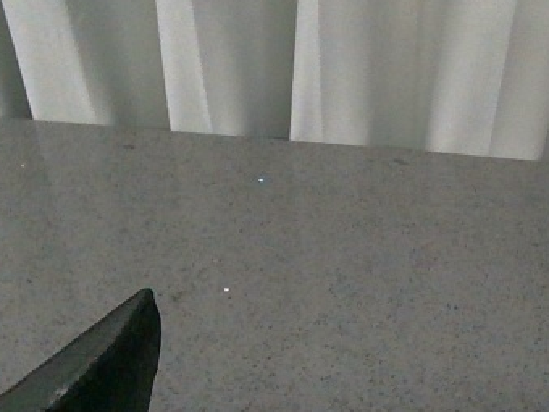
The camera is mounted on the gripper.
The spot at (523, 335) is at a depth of 18 inches.
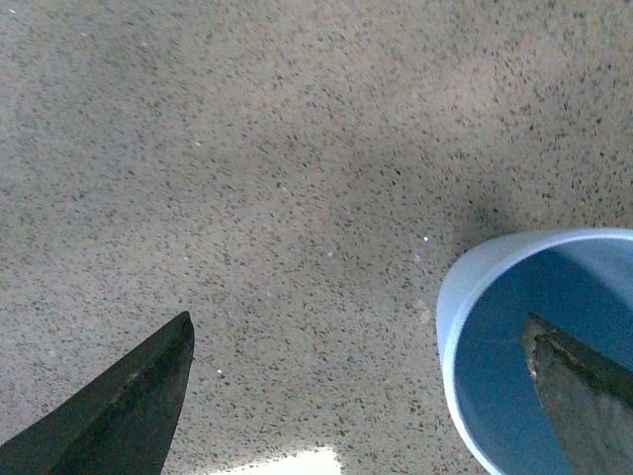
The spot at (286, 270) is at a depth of 9 inches.
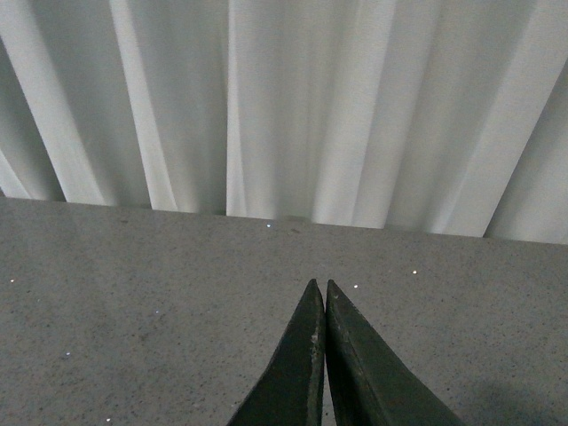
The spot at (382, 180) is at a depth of 21 inches.
